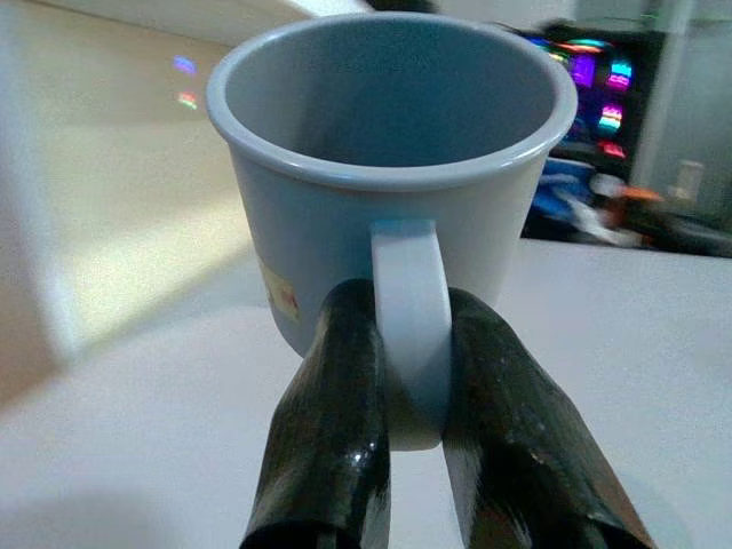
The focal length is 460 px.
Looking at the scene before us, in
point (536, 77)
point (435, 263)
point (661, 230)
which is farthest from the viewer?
point (661, 230)

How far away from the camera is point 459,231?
9.1 cm

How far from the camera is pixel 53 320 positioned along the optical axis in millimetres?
348

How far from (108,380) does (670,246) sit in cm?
90.6

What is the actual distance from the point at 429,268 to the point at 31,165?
345 millimetres

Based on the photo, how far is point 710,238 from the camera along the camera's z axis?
828mm

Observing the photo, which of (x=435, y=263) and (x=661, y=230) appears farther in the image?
(x=661, y=230)

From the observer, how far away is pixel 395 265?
80mm

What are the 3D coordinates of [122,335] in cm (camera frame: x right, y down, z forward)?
(-21.7, 5.9, 41.0)

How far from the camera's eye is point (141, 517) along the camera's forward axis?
0.235 metres

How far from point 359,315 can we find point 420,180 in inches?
0.99

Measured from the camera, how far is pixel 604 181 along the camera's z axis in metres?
0.901

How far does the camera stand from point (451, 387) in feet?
0.241

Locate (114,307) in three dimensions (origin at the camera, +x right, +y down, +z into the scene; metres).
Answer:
(-0.222, 0.033, 0.406)

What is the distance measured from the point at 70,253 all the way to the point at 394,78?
32.3cm

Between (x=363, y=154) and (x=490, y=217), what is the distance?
0.241 ft

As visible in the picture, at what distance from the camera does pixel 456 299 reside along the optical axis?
8.2 centimetres

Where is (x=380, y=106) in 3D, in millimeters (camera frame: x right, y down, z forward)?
(4, -51, 144)

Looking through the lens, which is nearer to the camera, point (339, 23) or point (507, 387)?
point (507, 387)

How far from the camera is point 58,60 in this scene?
32.8cm

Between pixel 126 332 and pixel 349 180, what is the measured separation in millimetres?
407

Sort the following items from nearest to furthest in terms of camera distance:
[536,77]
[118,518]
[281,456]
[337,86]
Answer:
1. [281,456]
2. [536,77]
3. [337,86]
4. [118,518]
